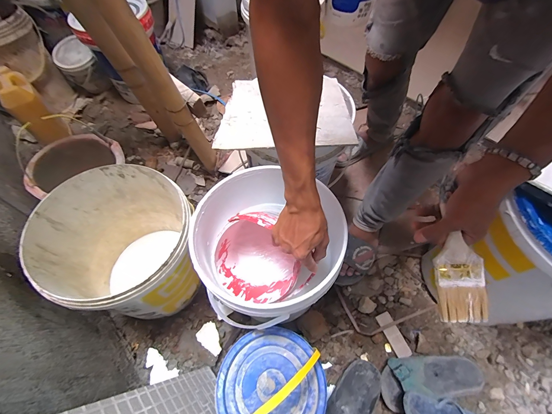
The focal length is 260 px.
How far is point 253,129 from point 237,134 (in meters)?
0.037

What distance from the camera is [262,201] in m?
0.683

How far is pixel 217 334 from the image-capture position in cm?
71.9

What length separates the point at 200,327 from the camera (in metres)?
0.759

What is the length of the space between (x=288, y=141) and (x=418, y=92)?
103.3 centimetres

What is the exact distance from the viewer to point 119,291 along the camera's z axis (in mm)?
765

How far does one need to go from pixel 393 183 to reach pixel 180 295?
1.979ft

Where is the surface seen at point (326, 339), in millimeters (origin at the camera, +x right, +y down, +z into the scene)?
(134, 349, 698)

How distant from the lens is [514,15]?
1.134ft

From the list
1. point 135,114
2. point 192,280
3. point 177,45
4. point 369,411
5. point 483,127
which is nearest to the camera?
point 483,127

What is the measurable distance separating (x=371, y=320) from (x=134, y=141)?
1169 mm

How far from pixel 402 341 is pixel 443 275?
42.9 cm

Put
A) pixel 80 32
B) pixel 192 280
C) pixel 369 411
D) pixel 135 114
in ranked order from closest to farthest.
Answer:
pixel 369 411, pixel 192 280, pixel 80 32, pixel 135 114

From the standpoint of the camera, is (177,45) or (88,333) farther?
(177,45)

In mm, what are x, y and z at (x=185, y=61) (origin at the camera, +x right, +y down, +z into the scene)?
(-474, -763, 1388)

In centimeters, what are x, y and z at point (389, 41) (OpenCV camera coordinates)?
(23.2, -33.7, 53.9)

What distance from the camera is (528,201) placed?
0.474 metres

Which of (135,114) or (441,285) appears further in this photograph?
(135,114)

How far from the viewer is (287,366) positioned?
51.8 cm

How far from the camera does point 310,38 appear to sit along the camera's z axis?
0.304 metres

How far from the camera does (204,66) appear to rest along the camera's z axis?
1361 millimetres

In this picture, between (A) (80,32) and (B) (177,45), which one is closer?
(A) (80,32)

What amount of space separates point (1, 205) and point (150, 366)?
21.29 inches
